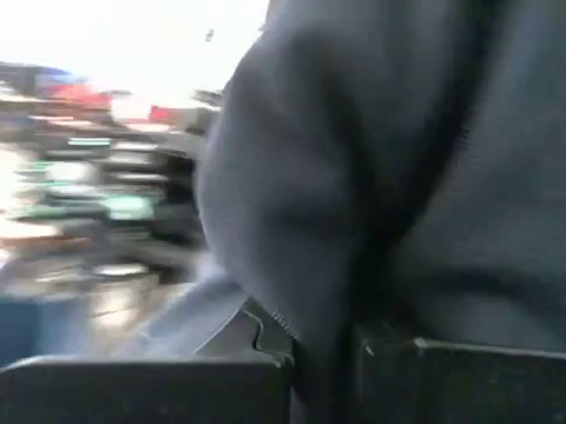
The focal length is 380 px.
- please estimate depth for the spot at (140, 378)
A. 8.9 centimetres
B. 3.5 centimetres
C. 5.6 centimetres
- B. 3.5 centimetres
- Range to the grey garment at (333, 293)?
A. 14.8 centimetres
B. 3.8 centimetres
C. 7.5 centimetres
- C. 7.5 centimetres
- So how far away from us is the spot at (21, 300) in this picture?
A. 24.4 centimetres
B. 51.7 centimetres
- B. 51.7 centimetres
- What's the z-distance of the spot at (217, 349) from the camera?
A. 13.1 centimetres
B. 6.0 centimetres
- B. 6.0 centimetres
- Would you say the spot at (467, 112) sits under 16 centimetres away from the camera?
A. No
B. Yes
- B. Yes
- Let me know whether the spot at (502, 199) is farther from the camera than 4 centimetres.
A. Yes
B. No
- A. Yes
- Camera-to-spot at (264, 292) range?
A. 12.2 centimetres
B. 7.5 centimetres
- B. 7.5 centimetres
